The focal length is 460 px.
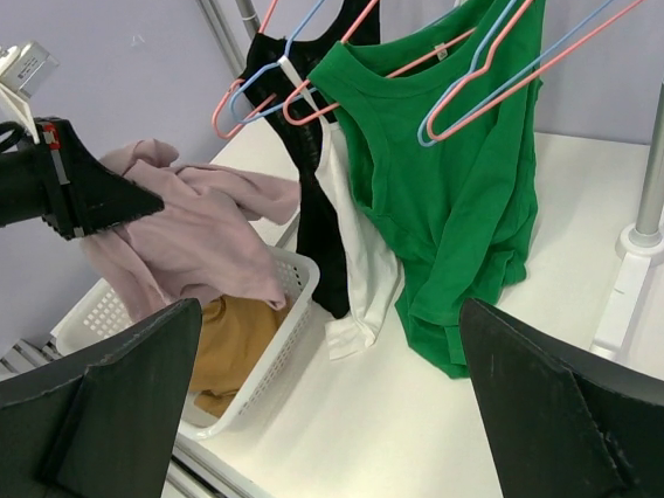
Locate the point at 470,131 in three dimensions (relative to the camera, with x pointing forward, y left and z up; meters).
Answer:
(0.555, -0.169, 0.143)

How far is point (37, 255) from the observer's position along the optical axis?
0.833 meters

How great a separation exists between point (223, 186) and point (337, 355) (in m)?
0.288

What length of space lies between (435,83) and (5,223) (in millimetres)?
434

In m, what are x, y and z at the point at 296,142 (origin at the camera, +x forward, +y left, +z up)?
(0.556, 0.043, 0.130)

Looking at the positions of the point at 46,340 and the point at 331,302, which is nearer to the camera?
the point at 331,302

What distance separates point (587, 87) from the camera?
2.272 ft

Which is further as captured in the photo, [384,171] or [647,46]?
[647,46]

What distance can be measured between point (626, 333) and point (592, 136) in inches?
14.80

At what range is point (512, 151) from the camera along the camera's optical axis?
1.819 ft

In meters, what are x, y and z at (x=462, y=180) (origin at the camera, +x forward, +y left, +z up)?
(0.582, -0.166, 0.087)

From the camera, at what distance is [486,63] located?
0.501m

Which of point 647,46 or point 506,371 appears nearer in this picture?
point 506,371

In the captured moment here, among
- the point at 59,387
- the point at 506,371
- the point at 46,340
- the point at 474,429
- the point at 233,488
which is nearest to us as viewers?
the point at 59,387

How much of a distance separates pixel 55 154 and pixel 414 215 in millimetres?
410

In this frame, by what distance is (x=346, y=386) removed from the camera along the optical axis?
606mm

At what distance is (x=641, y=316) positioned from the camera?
0.547 m

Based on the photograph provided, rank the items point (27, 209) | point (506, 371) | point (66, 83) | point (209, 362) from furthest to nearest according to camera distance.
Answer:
point (66, 83) > point (209, 362) > point (27, 209) > point (506, 371)

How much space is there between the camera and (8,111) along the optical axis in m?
0.351

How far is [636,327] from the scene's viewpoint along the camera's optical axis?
1.775 feet

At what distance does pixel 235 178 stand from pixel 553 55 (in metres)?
0.527

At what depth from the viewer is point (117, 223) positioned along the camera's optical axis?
0.422m

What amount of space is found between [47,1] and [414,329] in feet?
2.547
